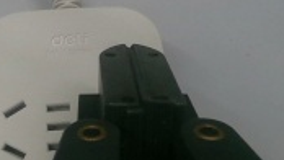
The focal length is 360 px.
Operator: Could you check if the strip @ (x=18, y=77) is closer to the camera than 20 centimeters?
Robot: Yep.
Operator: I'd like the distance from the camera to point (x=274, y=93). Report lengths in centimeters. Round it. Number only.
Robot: 17
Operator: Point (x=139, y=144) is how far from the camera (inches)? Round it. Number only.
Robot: 3
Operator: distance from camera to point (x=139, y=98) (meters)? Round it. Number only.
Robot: 0.08
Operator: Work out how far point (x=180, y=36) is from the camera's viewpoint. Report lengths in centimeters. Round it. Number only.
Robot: 17
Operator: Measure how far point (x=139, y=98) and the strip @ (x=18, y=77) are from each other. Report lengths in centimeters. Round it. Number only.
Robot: 6
